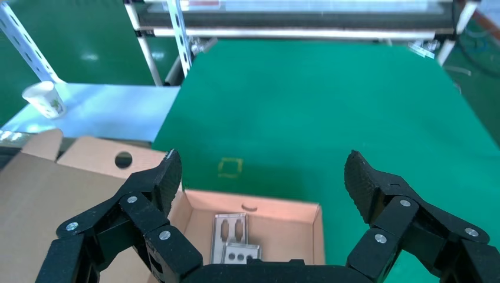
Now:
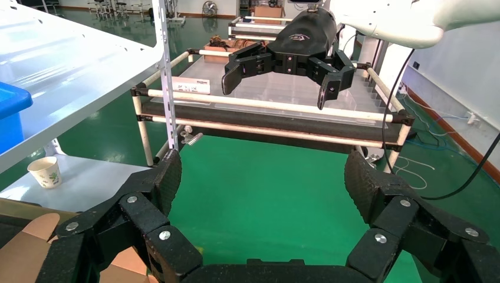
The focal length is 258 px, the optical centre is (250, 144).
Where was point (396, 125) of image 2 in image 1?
[456, 7]
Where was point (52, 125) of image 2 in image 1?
out of view
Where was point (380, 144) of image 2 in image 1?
[432, 34]
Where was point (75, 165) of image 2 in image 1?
[78, 93]
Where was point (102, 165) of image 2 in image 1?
[108, 90]
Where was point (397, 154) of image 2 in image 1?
[451, 45]
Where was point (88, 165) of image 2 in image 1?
[92, 92]
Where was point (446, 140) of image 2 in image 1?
[486, 40]
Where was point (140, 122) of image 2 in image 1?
[140, 39]
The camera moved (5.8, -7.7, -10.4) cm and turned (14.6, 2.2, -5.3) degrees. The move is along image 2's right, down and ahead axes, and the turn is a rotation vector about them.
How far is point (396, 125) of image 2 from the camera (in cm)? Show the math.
In image 1: (456, 7)
Lens distortion: small
Corrected for the turn = (456, 7) rotated by (-14.6, -2.2, 5.3) degrees = (432, 101)
Parallax in x = 432 - 396 = 36 px
Pixels from centre = 432 - 250 = 182 px
Depth = (focal length * move right - pixels from centre * move ahead) / parallax = (258 * 5.8 - 182 * (-10.4)) / 36 = (1496.4 - (-1892.8)) / 36 = 3389.2 / 36 = 94.1 cm
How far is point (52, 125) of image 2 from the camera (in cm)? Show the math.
In image 1: out of view, so can't triangulate
Estimated depth ≈ 35.7 cm
